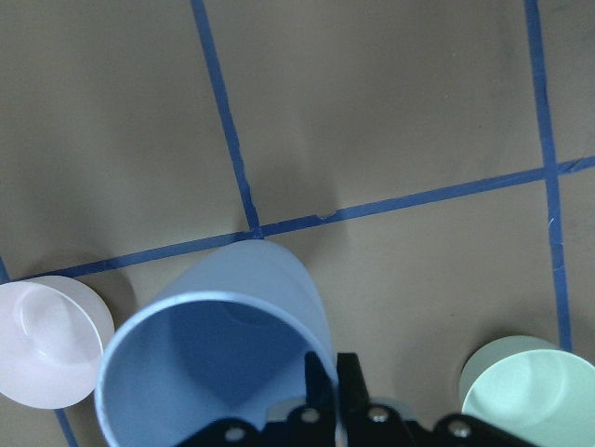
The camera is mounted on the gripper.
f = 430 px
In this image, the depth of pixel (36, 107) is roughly 353 millimetres.
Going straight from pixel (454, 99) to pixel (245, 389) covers 262 millimetres.
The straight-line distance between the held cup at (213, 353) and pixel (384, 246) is 199 millimetres.
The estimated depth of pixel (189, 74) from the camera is 340 millimetres.
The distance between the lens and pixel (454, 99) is 333 millimetres.
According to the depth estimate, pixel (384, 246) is 366 millimetres from the camera.
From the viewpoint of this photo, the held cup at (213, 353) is 208 millimetres away.
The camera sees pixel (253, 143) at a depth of 350 millimetres.
